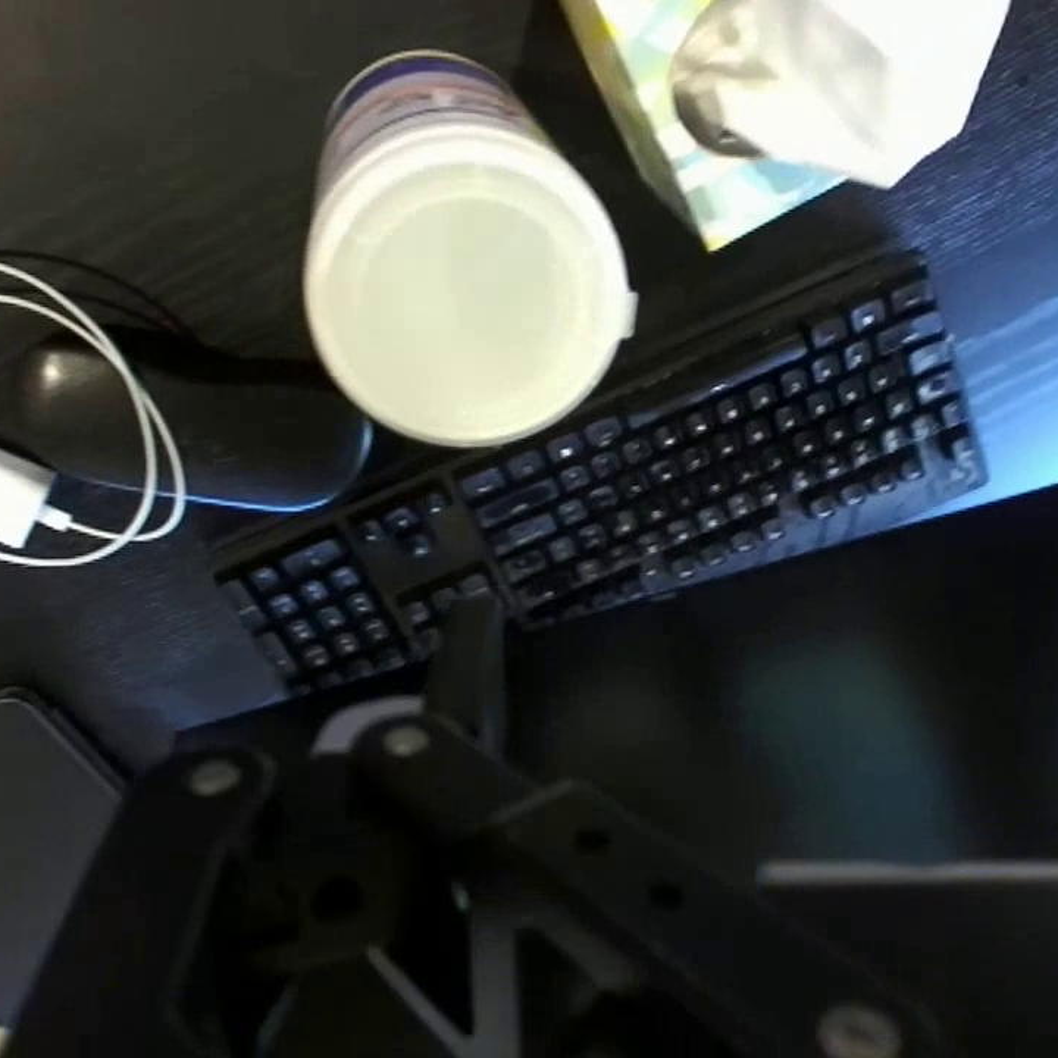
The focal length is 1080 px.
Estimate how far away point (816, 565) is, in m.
0.598
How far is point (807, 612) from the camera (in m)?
0.564
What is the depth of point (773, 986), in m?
0.073
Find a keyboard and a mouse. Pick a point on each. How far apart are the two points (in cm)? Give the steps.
Keyboard: pixel (791, 443), depth ~ 59.9 cm
Mouse: pixel (269, 431), depth ~ 54.8 cm
Difference across the image ~ 27.4 cm
Depth difference = 59.9 - 54.8 = 5.1 cm
Straight-line distance = sqrt(difference across the image**2 + depth difference**2) = sqrt(27.4**2 + 5.1**2) = 27.9 cm
